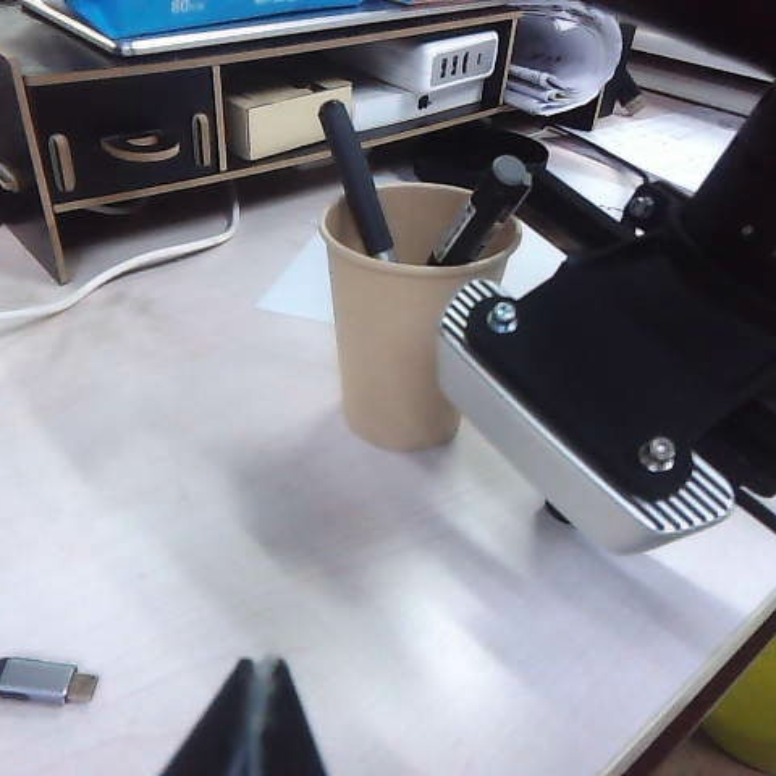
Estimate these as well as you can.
Operator: L/R offset to the marker seen at (x=505, y=186) from the tips?
1. left: 60 millimeters
2. right: 60 millimeters
Robot: 2. right: 60 millimeters
Operator: Camera-to-marker seen at (x=505, y=186) range?
1. 727 millimeters
2. 229 millimeters
3. 408 millimeters
Robot: 2. 229 millimeters
